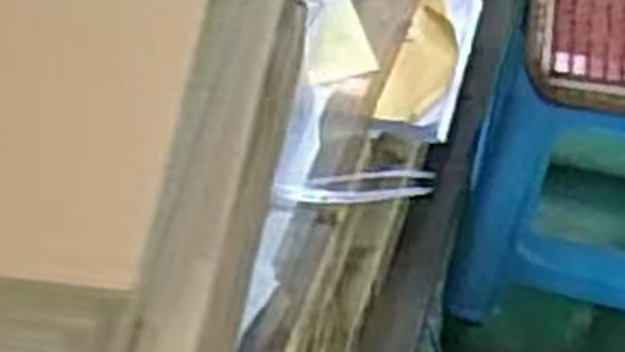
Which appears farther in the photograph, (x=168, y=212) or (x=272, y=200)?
(x=272, y=200)

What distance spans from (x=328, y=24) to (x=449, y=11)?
80 millimetres

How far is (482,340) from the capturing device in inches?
58.52

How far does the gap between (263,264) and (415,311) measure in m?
0.675

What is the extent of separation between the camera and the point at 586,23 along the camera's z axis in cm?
120.1

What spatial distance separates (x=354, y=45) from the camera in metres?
0.730

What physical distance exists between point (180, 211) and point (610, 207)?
1332mm

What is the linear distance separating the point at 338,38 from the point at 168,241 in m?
0.351

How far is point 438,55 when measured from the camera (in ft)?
2.354

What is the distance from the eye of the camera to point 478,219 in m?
1.446

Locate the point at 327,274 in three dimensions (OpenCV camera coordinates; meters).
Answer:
(0.008, 0.056, 0.651)

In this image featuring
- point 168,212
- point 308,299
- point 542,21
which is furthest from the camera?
point 542,21

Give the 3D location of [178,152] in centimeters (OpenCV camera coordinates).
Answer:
(-5.1, -0.9, 42.5)

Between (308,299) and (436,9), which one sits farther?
(436,9)

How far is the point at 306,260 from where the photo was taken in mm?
639

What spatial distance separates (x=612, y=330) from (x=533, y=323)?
10.4cm

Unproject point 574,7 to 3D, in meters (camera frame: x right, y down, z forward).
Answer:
(0.283, -0.182, 1.215)

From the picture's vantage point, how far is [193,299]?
16.39 inches

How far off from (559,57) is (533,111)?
240mm

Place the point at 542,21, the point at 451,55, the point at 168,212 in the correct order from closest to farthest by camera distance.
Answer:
1. the point at 168,212
2. the point at 451,55
3. the point at 542,21

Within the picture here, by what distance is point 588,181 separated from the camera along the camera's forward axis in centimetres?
164.1

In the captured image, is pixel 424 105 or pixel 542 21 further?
pixel 542 21

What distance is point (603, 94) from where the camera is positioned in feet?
3.786
